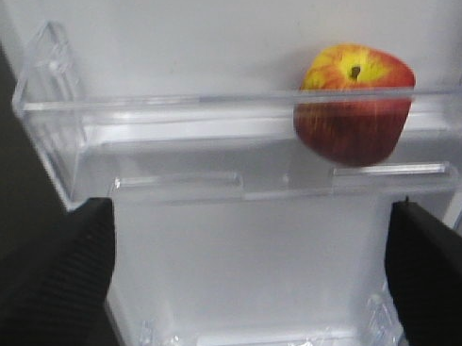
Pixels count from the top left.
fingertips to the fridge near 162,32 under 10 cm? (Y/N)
N
